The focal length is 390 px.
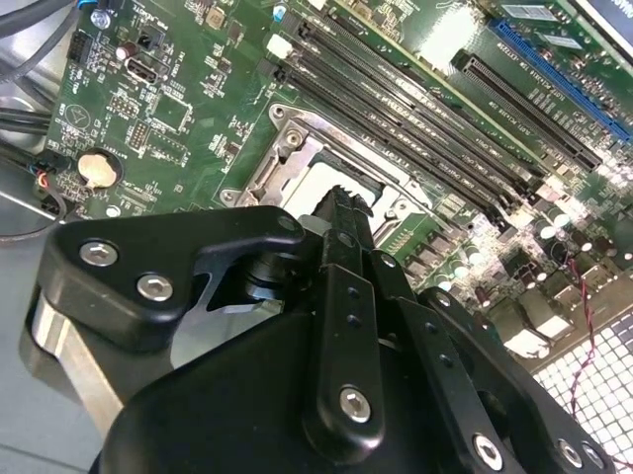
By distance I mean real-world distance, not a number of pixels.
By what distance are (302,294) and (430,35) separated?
0.447 feet

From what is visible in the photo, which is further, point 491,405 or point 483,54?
point 483,54

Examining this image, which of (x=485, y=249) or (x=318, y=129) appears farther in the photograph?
(x=485, y=249)

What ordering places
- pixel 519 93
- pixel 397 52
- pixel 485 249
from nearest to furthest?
1. pixel 397 52
2. pixel 519 93
3. pixel 485 249

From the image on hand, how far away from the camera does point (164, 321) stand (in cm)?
6.7

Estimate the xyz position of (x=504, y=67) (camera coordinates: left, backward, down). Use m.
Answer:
(-0.088, -0.179, -0.077)

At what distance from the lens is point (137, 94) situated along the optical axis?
0.191 meters

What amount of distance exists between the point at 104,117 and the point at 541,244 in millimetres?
252

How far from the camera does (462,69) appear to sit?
6.78 inches

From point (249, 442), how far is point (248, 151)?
16.8 cm

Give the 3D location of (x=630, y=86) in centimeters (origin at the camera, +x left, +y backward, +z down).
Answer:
(-10.0, -12.2, -4.7)

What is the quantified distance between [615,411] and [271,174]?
0.210m

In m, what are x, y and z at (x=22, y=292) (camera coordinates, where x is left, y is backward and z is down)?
(0.138, -0.183, 0.027)

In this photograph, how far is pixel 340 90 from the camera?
18.4 centimetres

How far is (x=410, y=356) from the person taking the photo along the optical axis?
84mm

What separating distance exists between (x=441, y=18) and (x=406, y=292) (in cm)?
12.8

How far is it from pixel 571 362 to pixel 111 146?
28.3 centimetres

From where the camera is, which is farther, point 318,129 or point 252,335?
point 318,129

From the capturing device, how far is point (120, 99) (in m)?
0.192

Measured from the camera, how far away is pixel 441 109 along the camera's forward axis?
187 mm

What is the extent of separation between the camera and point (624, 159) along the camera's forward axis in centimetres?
20.1

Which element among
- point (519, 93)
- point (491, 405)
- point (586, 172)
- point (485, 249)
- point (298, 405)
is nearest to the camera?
point (298, 405)

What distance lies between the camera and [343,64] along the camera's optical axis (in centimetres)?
17.7
